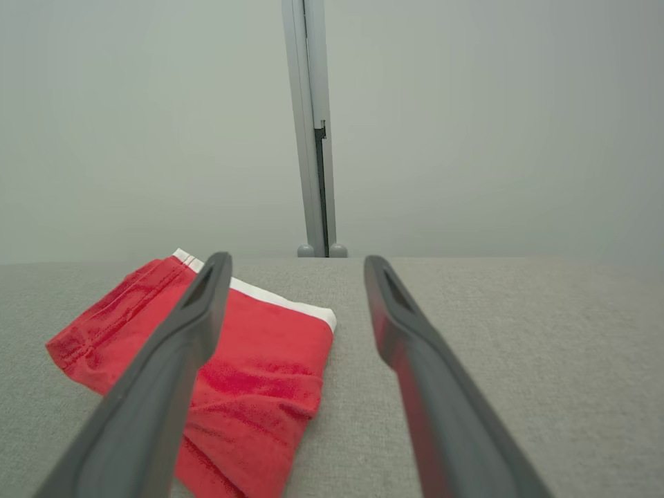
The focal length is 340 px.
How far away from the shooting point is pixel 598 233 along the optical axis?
65.6 cm

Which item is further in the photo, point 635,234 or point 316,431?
point 635,234

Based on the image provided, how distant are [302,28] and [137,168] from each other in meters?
0.439

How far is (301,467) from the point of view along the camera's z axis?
7.63 inches

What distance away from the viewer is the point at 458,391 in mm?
67

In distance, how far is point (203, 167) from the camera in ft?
2.205

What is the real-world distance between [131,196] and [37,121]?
253mm

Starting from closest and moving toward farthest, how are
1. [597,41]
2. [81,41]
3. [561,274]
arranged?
[561,274]
[597,41]
[81,41]

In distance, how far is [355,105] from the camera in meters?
0.595

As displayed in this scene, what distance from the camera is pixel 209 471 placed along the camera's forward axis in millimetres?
166

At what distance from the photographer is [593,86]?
1.799 feet

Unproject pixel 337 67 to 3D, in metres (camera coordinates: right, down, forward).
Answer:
(0.008, -0.309, 0.570)

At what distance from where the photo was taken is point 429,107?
0.586m

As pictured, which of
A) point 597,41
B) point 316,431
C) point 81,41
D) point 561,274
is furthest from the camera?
point 81,41

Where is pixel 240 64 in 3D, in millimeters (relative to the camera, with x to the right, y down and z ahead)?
(-163, -327, 579)

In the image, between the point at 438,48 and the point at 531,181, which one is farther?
the point at 531,181

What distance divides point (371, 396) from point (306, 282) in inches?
6.52

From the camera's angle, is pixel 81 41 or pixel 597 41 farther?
pixel 81 41

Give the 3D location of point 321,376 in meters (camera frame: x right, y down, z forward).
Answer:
(-0.008, 0.087, 0.232)

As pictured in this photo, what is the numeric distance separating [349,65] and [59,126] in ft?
2.052

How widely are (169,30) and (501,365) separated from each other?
2.288 ft

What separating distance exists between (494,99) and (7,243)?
3.963ft

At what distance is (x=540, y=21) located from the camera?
0.515 m
